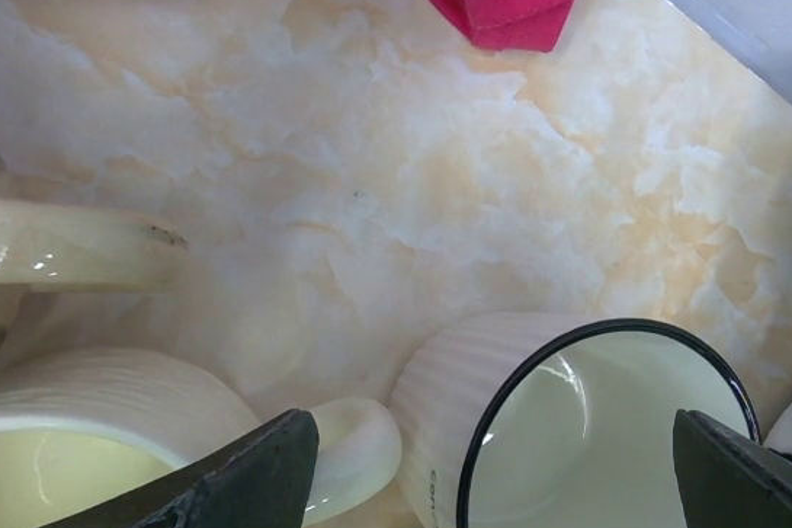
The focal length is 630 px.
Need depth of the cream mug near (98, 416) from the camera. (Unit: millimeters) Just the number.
134
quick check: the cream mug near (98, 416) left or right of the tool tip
left
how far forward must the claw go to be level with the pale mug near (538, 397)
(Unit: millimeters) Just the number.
64
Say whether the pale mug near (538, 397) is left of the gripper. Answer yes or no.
no
